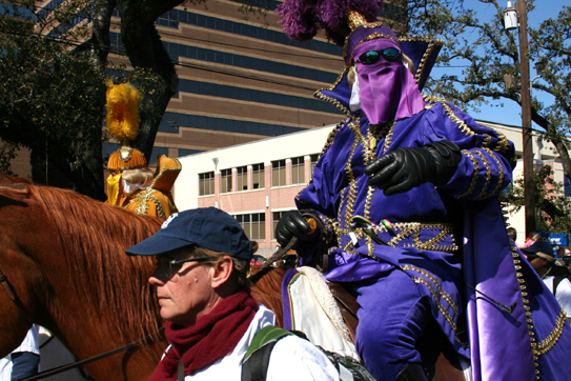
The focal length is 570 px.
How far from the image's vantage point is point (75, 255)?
2.39 metres

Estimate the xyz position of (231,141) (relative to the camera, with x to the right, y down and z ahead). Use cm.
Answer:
(-609, -554, 6495)

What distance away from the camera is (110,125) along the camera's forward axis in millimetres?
4543

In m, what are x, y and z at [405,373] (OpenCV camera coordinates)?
(0.49, 0.75, 2.32)

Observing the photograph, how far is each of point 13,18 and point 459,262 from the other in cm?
987

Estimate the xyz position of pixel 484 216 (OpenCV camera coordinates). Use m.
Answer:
(0.97, 0.13, 2.75)

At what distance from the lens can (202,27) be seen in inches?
2446

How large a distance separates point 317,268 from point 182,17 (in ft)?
205

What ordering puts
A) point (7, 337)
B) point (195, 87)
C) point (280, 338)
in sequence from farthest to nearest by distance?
point (195, 87) → point (7, 337) → point (280, 338)

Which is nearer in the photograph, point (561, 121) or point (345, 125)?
point (345, 125)

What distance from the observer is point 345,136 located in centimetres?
315

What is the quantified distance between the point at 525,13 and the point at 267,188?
1130 inches

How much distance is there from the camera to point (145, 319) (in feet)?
8.19

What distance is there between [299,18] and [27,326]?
233 cm

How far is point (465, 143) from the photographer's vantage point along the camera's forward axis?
262 cm

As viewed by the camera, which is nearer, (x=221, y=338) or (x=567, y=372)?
(x=221, y=338)

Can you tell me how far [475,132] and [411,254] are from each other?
0.65 meters

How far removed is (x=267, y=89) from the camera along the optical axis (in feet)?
222

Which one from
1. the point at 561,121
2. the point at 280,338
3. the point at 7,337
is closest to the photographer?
the point at 280,338

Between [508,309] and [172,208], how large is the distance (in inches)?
101

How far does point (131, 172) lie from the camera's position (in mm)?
4350

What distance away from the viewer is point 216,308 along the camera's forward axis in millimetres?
1699
